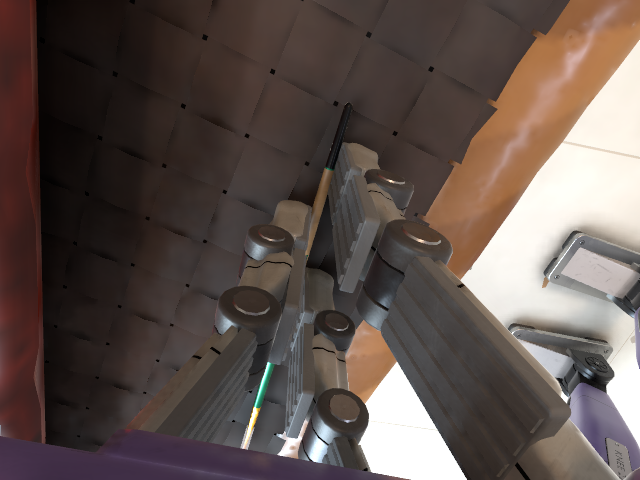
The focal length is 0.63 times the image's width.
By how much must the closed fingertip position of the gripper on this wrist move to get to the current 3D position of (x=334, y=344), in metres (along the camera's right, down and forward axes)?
(0.009, 0.031, -0.011)

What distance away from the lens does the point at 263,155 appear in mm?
152

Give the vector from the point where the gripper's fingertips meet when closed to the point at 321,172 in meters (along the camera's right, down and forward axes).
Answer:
(0.004, -0.030, 0.008)

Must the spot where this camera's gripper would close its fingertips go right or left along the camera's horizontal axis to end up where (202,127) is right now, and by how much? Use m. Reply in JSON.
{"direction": "left", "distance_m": 0.038}

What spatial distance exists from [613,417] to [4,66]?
0.800m

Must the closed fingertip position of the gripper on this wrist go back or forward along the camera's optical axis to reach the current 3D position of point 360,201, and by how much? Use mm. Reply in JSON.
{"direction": "back", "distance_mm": 50}

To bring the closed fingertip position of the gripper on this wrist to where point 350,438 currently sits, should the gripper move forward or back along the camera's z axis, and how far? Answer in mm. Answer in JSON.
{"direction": "back", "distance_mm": 42}

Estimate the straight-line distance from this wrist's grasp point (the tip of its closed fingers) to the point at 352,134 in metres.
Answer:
0.045

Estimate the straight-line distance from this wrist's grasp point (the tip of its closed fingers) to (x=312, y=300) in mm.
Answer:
18

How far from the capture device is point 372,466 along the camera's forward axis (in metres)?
0.983

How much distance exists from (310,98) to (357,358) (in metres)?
0.120

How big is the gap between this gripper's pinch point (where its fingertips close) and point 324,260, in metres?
0.027

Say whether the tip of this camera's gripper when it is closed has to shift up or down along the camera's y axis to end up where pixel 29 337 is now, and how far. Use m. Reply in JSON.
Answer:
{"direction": "down", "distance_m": 0.021}

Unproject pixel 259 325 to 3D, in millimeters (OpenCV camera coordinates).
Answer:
(-13, 19, 89)

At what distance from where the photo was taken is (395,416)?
0.905 meters

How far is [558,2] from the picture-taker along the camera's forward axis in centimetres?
13.0

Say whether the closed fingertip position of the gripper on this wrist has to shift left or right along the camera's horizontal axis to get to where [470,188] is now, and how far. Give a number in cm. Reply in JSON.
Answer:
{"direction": "right", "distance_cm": 6.1}

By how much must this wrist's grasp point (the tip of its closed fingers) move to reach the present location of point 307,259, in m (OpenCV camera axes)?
(-0.001, 0.004, 0.019)

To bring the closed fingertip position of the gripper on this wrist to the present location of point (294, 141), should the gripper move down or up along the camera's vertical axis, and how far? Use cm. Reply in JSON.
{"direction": "up", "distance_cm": 4.0}

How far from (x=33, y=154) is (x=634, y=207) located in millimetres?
819
